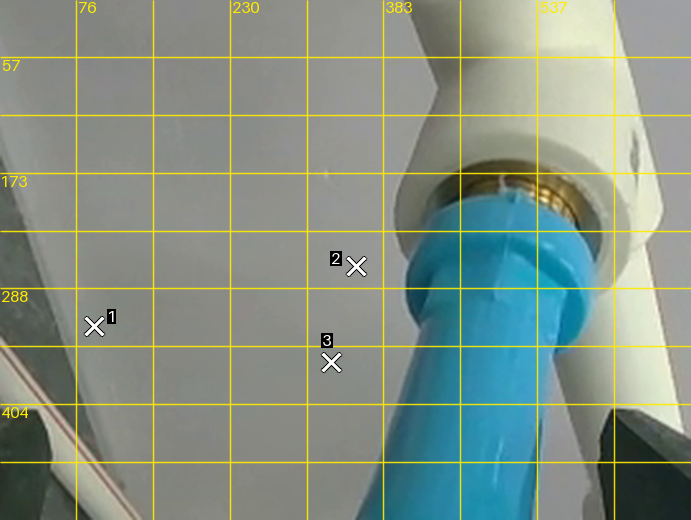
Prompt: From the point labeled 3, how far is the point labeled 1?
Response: 0.163 metres

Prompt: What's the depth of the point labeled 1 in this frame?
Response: 0.658 metres

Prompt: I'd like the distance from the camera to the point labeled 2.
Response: 0.610 metres

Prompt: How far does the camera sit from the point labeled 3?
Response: 0.632 metres

